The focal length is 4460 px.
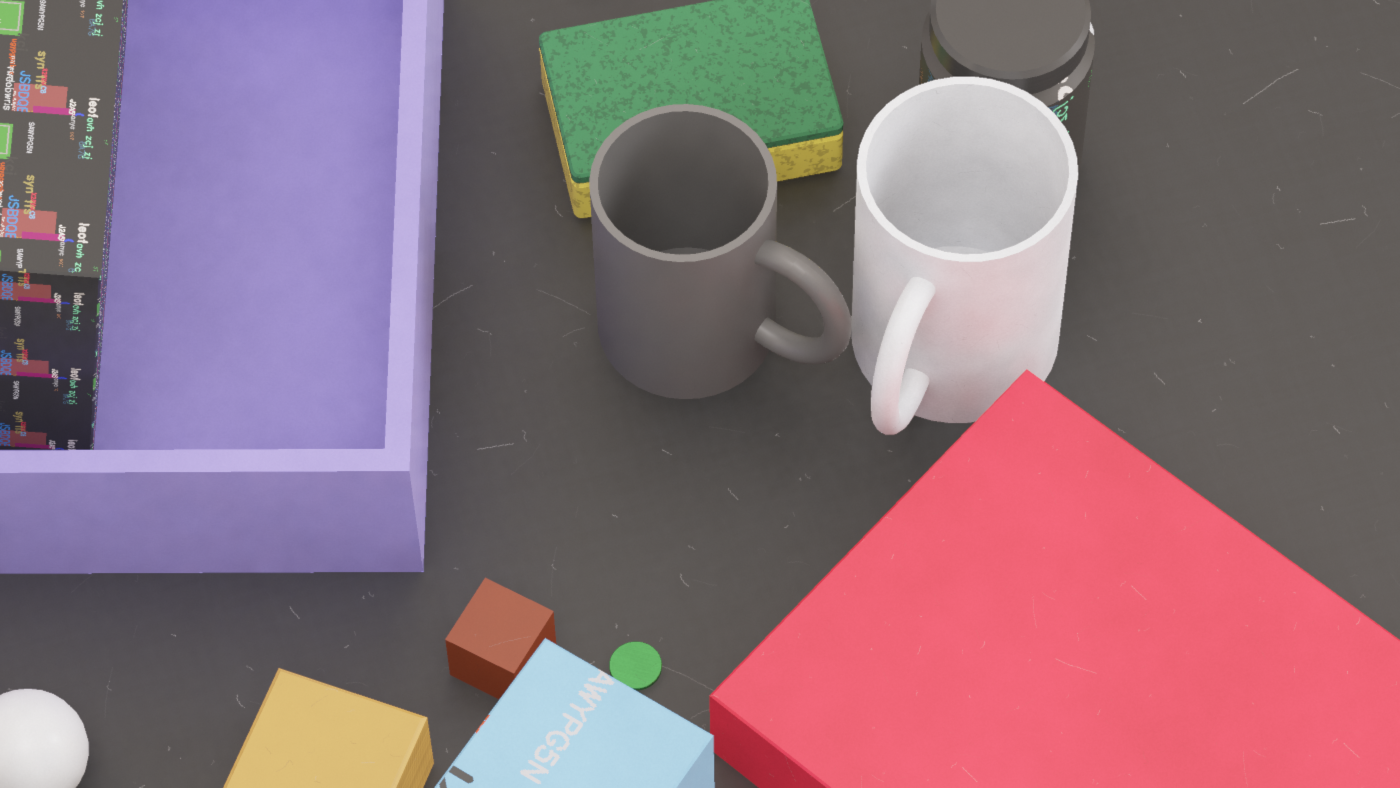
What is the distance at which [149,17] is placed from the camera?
5.694ft

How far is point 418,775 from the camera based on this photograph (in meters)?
1.558

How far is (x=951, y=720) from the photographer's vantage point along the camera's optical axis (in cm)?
153.4

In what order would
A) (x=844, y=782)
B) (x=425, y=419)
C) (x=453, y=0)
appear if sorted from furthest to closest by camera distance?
(x=453, y=0) → (x=425, y=419) → (x=844, y=782)

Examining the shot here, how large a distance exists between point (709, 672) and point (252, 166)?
0.906 ft

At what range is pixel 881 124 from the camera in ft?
5.175

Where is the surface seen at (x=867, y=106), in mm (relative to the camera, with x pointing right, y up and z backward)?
(64, 110, -1715)

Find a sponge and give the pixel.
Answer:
(695, 66)

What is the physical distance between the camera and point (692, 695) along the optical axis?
158.9 cm

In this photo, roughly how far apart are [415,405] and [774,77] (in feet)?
0.677

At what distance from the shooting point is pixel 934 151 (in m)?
1.619

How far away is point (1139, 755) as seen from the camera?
5.008ft

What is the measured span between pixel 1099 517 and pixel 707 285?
0.528ft

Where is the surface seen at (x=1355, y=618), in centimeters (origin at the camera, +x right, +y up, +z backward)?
(22.8, -7.8, -155.2)

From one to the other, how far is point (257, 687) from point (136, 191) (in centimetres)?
21.6

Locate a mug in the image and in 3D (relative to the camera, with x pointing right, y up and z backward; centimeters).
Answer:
(959,200), at (9.6, 7.2, -165.0)

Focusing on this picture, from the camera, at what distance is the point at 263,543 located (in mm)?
1597

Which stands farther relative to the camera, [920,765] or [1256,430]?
[1256,430]

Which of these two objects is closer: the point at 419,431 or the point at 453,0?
the point at 419,431
